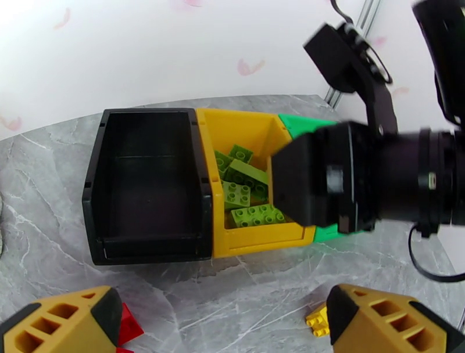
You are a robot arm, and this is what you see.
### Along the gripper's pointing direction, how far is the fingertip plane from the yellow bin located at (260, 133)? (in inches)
The remaining forward travel before the fingers are even with the yellow bin located at (260, 133) is 11.1 inches.

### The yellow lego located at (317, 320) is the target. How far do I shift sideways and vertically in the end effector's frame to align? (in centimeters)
In the tool frame, pointing the fingers straight at the yellow lego located at (317, 320) calls for a shift of 9.3 centimeters to the right and 14.0 centimeters down.

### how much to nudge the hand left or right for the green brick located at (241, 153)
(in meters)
Taken left-right from the claw, the green brick located at (241, 153) is located 0.022 meters to the right.

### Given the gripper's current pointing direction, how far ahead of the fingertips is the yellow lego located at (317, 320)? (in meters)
The approach-axis offset between the TCP and the yellow lego located at (317, 320) is 0.061 meters.

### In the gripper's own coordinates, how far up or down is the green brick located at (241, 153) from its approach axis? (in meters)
The up/down offset of the green brick located at (241, 153) from the tool axis, in the gripper frame, is 0.039 meters down.

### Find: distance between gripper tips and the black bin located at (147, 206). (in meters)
From the end effector fingertips to the black bin located at (147, 206) it is 0.218 meters.

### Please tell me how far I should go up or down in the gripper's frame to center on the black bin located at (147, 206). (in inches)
In the tool frame, the vertical correction needed to align with the black bin located at (147, 206) is 2.9 inches down.

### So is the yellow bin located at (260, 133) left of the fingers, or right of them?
The side of the gripper that the yellow bin located at (260, 133) is on is the right.

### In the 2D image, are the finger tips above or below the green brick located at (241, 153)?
In the 2D image, the finger tips are below the green brick located at (241, 153).

